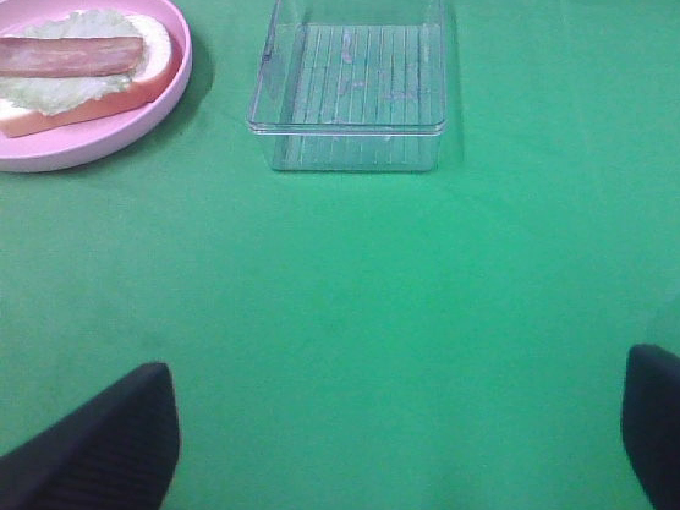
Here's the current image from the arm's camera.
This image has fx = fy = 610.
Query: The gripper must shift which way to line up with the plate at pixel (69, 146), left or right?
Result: Left, no doubt.
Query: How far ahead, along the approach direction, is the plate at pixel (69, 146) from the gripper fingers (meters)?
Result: 0.322 m.
